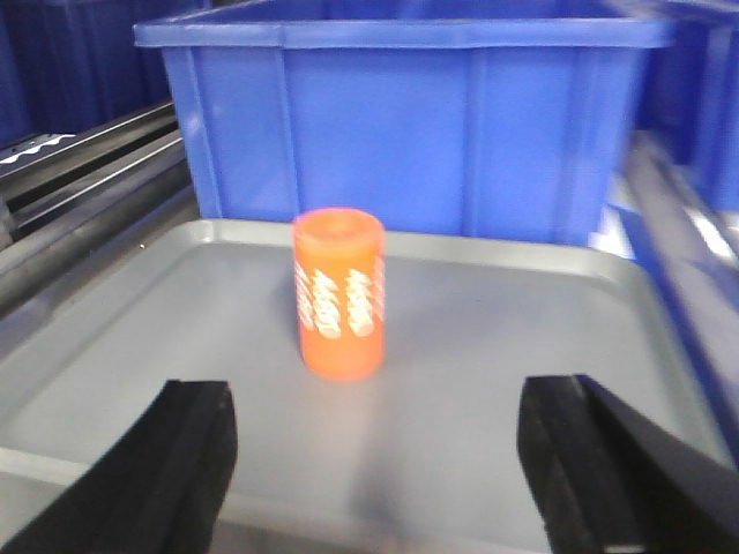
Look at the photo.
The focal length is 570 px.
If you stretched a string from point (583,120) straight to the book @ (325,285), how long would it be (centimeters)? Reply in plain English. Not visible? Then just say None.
None
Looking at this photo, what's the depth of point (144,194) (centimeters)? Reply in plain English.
That's 55.7cm.
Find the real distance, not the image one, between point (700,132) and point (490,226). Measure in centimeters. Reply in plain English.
It comes to 25.4cm.
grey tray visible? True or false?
True.
